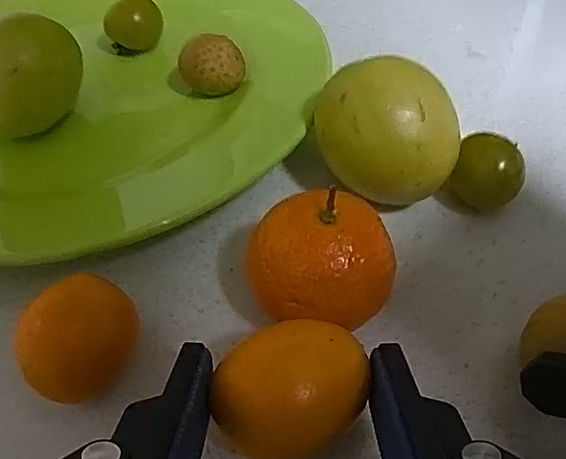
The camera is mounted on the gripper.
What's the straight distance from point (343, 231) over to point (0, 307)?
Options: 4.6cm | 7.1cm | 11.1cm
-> 11.1cm
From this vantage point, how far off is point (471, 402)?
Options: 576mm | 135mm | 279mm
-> 135mm
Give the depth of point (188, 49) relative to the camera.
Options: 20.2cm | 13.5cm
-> 20.2cm
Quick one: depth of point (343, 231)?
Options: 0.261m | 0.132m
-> 0.132m
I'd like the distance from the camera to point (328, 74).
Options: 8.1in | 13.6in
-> 8.1in
